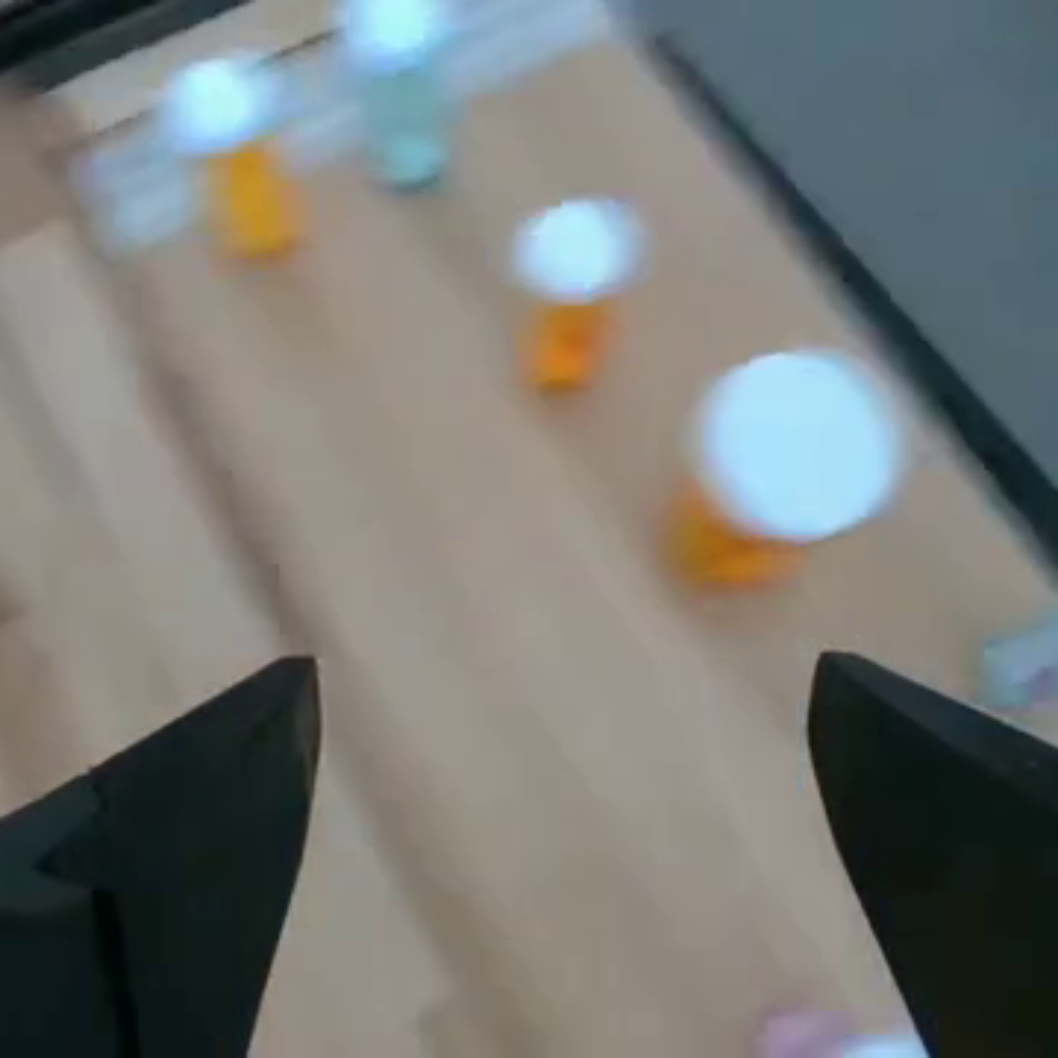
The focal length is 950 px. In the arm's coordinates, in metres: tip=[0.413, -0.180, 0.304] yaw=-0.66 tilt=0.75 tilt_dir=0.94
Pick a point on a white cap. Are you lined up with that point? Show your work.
White cap: pixel (797, 427)
Spot straight below the gripper: (537, 827)
Offset right in the picture ≈ 0.060 m
Offset up in the picture ≈ 0.083 m
Picture right, in the arm's axes = (cos(yaw), sin(yaw)) = (cos(-0.66), sin(-0.66)) = (0.790, -0.613)
Picture up, in the arm's axes = (-sin(yaw), cos(yaw)) = (0.613, 0.790)
Move = offset right × picture right + offset up × picture up = 0.060 × (0.790, -0.613) + 0.083 × (0.613, 0.790) = (0.098, 0.029) m
New position = tip + move = (0.413, -0.180) + (0.098, 0.029) = (0.511, -0.151) m
Distance to move = √(0.098² + 0.029²) = 0.102 m
Lined up (within 0.02 m)? 0.102 ≥ 0.02, so no
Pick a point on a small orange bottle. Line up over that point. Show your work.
Small orange bottle: pixel (221, 92)
Spot straight below the gripper: (537, 827)
Offset right in the picture ≈ -0.085 m
Offset up in the picture ≈ 0.182 m
Picture right, in the arm's axes = (cos(yaw), sin(yaw)) = (cos(-0.66), sin(-0.66)) = (0.790, -0.613)
Picture up, in the arm's axes = (-sin(yaw), cos(yaw)) = (0.613, 0.790)
Move = offset right × picture right + offset up × picture up = -0.085 × (0.790, -0.613) + 0.182 × (0.613, 0.790) = (0.044, 0.196) m
New position = tip + move = (0.413, -0.180) + (0.044, 0.196) = (0.457, 0.016) m
Distance to move = √(0.044² + 0.196²) = 0.201 m
Lined up before moving (within 0.02 m)? 0.201 ≥ 0.02, so no
